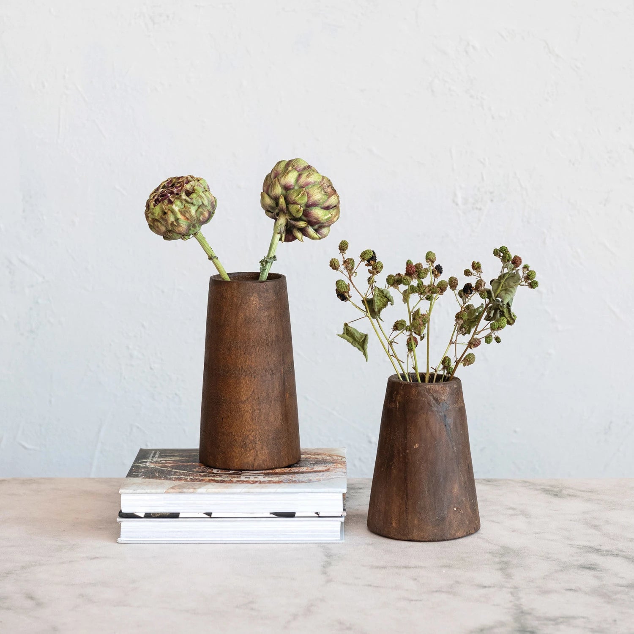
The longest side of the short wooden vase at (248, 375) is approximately 0.2m.
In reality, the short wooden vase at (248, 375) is 0.1m wide.
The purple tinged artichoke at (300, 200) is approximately 0.1m in width.
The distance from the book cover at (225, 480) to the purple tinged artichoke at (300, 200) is 0.3m.
